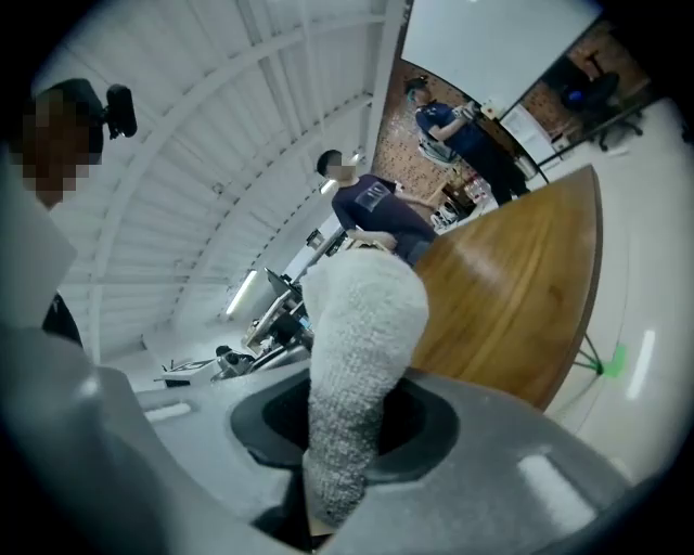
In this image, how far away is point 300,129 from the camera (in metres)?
1.91

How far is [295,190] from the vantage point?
9.842ft

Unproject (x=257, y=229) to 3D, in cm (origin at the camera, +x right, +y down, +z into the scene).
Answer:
(-177.6, -98.1, 289.0)

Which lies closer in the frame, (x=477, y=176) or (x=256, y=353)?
(x=477, y=176)

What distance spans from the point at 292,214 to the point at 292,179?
3.174ft

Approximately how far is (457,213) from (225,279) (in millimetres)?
4997

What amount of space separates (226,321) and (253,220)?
2.67 m

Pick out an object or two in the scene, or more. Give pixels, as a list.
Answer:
- white cloth (359, 348)

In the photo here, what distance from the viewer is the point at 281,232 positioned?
3.65m

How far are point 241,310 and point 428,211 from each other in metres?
5.48

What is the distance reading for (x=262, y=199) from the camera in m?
2.47

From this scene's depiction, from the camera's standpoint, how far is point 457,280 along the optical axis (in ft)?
1.06

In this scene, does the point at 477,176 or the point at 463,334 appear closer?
the point at 463,334

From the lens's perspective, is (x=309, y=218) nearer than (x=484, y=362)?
No

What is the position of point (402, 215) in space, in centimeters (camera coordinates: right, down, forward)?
(33.0, -39.6, 94.5)

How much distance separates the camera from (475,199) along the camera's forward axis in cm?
210.4

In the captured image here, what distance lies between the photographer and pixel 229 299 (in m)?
3.48

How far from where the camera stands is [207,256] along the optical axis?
204.8 cm
